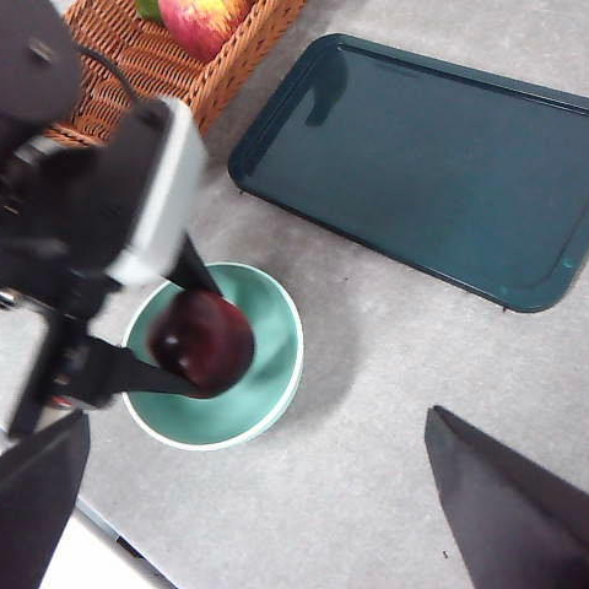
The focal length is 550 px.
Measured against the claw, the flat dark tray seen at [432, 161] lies right.
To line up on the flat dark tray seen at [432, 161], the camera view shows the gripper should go up.
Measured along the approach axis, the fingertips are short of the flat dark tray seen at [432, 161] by 30.8 centimeters.
